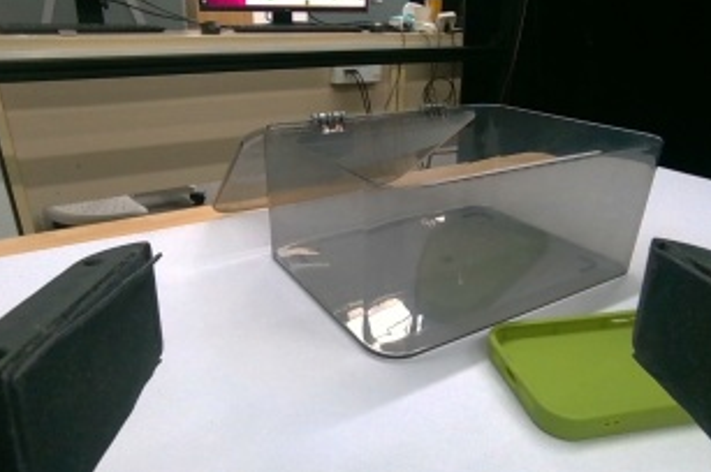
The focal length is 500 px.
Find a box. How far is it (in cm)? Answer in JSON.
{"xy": [457, 211], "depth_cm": 24.7}
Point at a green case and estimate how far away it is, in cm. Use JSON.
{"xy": [589, 396], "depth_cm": 23.9}
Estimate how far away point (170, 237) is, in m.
0.42
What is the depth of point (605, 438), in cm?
21.7
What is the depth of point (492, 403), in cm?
23.7
